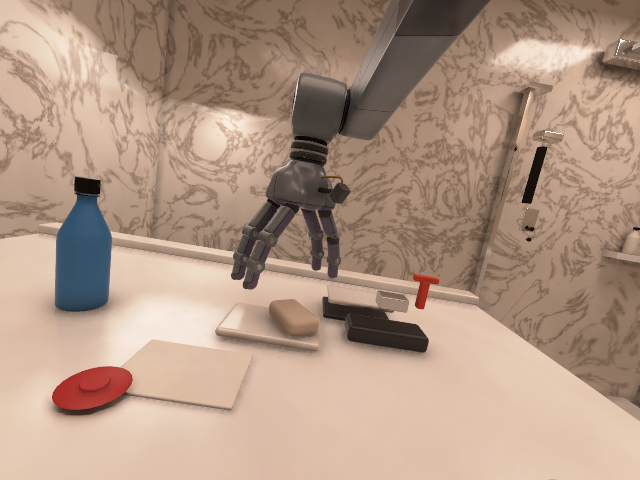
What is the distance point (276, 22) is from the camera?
5.497ft

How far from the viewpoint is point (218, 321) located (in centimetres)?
47.1

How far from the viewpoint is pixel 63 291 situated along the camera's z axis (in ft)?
1.36

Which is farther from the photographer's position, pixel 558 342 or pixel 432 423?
pixel 558 342

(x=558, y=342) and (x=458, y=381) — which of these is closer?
(x=458, y=381)

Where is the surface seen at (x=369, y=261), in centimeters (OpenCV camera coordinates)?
(33.5, 14.5, 191.2)

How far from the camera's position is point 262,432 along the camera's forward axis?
0.902ft

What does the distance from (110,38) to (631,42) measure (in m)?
2.74

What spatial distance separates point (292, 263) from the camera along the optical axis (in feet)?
2.71

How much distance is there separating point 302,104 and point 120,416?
414 millimetres

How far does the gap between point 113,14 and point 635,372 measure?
386.5 cm

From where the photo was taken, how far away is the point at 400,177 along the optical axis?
182.4 cm

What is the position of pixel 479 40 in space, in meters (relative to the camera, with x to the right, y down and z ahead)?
(0.959, -1.199, 1.699)

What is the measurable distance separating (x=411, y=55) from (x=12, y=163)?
133.2 centimetres

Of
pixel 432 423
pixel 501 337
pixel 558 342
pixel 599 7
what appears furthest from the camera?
pixel 558 342

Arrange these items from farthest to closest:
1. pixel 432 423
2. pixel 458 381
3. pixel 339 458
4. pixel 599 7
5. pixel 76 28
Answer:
1. pixel 599 7
2. pixel 76 28
3. pixel 458 381
4. pixel 432 423
5. pixel 339 458

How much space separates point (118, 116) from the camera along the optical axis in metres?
1.40

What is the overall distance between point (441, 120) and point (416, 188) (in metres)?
0.44

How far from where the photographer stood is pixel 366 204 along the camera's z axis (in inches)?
72.85

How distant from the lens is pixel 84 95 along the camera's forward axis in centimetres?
119.3

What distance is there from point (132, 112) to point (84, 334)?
5.039 ft

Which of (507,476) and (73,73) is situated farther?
(73,73)

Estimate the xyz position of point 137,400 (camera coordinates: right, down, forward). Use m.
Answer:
(-0.185, 0.163, 0.287)
